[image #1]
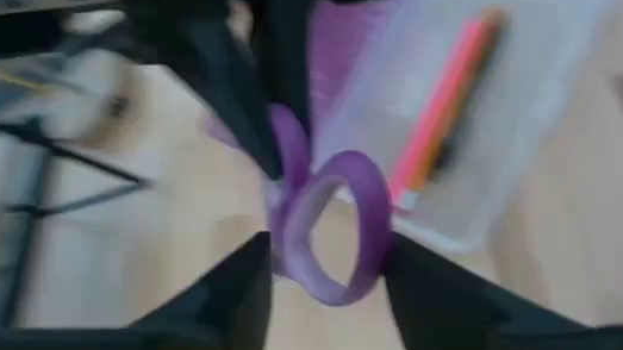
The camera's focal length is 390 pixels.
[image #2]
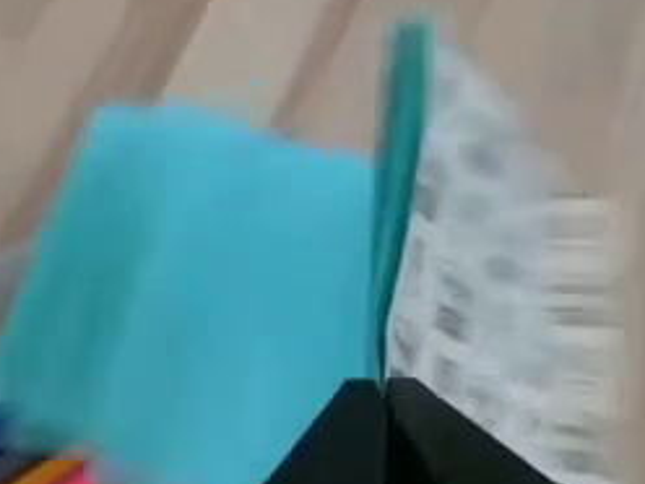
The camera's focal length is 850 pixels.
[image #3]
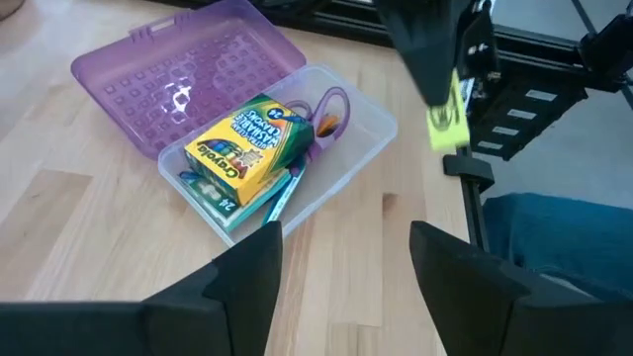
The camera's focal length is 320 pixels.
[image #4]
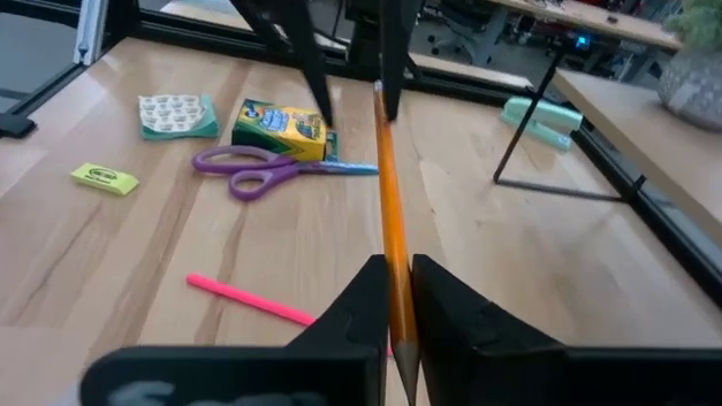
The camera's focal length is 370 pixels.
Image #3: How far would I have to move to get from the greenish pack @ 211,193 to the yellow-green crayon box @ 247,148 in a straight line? 5.0 cm
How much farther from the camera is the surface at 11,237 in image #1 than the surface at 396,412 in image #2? 39.7 cm
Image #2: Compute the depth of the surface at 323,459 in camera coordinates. 7.9 cm
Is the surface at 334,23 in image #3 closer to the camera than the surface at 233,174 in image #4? nope
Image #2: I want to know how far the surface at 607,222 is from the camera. 33.3 cm
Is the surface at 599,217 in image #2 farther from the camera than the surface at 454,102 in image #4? nope
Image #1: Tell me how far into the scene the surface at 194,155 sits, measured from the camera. 41.1 cm
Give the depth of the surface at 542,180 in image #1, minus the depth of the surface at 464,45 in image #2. -7.0 cm
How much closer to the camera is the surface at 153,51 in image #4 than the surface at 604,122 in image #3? 136.5 cm
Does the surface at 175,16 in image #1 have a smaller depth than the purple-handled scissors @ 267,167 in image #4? yep
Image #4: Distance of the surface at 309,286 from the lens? 29.3 cm
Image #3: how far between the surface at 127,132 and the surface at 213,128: 8.3 cm
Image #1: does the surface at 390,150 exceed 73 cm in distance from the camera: nope
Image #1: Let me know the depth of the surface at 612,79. 25.5 cm
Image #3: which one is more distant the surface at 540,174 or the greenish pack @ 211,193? the surface at 540,174
